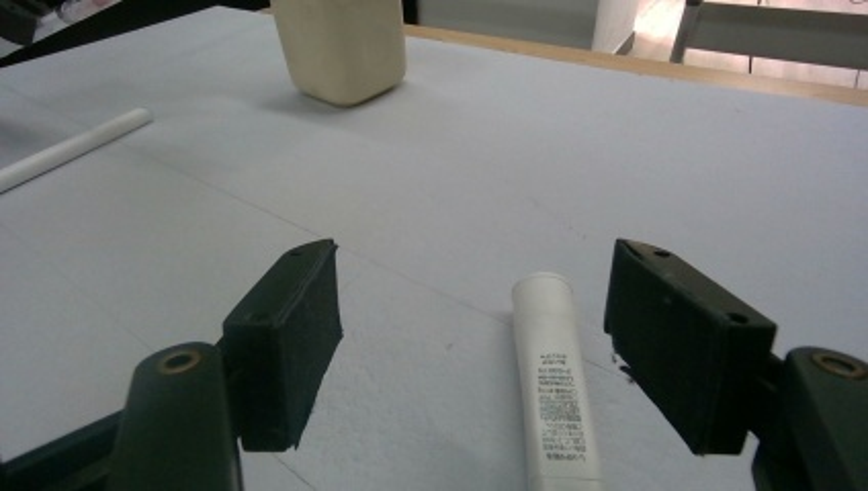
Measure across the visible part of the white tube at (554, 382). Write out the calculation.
Real size ~ 2.1 cm
Opposite edges: (520, 386), (585, 380)
Apparent size = sqrt((585 - 520)**2 + (386 - 380)**2) = 65 px
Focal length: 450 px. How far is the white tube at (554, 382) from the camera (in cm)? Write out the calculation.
Depth = focal length * real size / apparent size = 450 * 2.1 / 65 = 14.5 cm
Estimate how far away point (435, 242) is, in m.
0.229
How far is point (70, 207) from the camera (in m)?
0.271
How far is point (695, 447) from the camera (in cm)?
7.4
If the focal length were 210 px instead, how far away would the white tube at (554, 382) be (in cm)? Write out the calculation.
Depth = focal length * real size / apparent size = 210 * 2.1 / 65 = 6.8 cm
